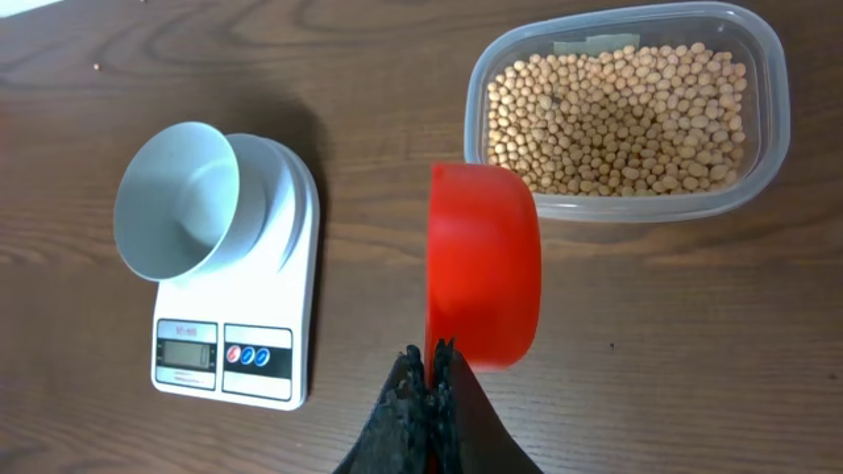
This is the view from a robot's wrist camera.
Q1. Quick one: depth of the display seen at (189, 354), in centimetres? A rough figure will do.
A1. 36 centimetres.

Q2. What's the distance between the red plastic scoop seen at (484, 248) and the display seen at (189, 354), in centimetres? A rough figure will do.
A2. 34 centimetres.

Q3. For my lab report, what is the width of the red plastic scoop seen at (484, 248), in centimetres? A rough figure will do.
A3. 3 centimetres.

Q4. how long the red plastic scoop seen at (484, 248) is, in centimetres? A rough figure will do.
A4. 6 centimetres.

